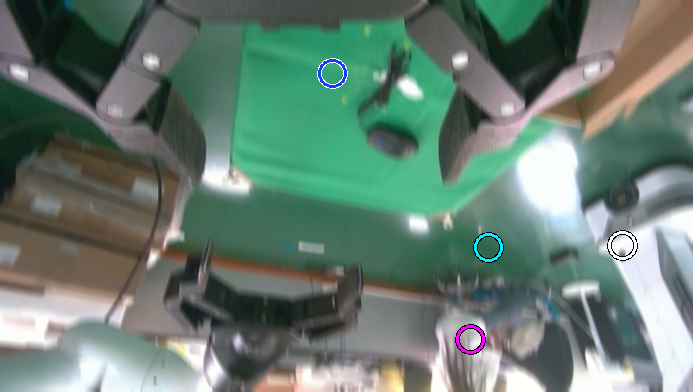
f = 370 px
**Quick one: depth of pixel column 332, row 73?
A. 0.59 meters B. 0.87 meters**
A

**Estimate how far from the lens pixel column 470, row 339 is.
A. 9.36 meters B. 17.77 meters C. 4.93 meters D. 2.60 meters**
D

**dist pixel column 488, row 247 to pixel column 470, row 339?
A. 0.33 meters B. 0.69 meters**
B

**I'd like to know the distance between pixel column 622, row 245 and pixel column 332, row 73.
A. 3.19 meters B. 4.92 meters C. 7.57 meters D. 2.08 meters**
D

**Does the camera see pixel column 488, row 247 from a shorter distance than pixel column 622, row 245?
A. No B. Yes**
A

